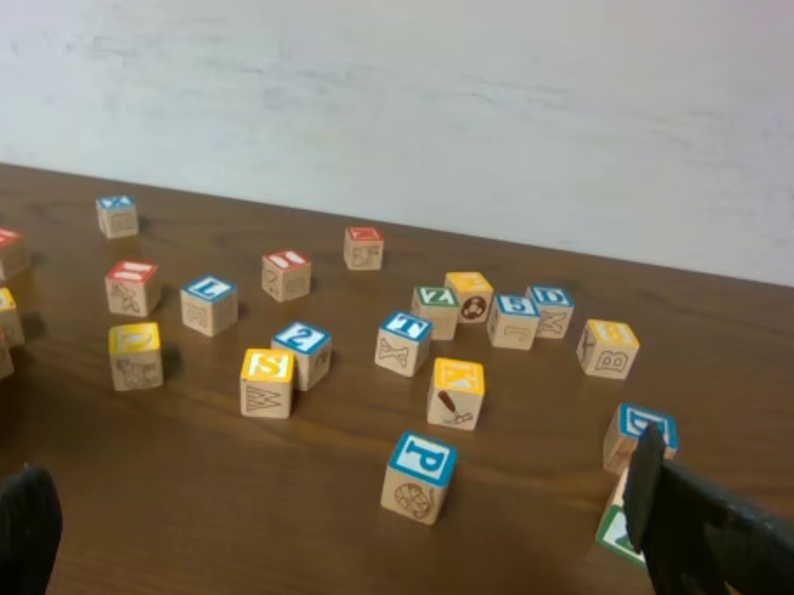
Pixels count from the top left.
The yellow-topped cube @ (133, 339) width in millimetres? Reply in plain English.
Width-wise, the yellow-topped cube @ (133, 339) comes in at 29 millimetres.
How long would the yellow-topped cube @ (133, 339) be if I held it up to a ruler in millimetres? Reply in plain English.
End to end, the yellow-topped cube @ (133, 339) spans about 41 millimetres.
